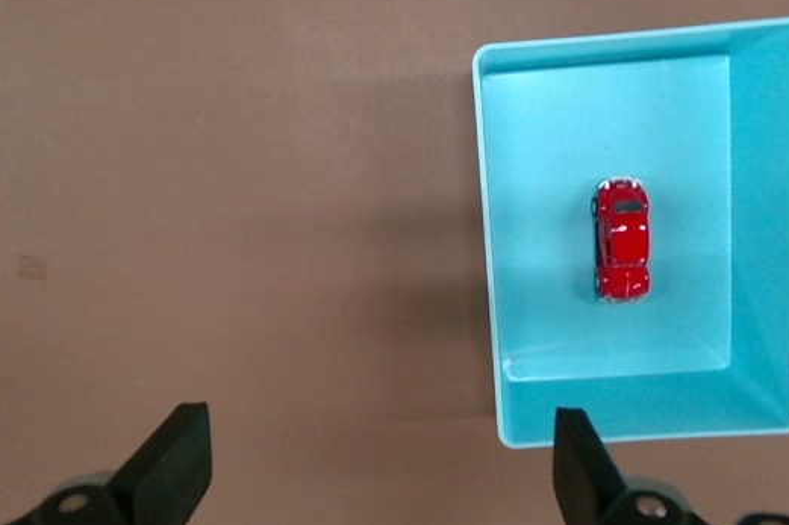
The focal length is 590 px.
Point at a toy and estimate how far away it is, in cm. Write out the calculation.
Position in the image: (620, 206)
Opposite edges: (619, 177), (624, 300)
Span in pixels = √((624 − 619)² + (300 − 177)²) = 123 px
Physical span ≈ 11.0 cm
Distance = focal length × physical span ÷ span in pixels = 590 × 11.0 ÷ 123 = 52.8 cm
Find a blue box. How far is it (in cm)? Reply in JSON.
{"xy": [692, 112], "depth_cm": 52.8}
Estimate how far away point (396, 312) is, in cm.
56.6
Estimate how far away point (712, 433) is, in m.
0.465
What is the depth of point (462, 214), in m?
0.550
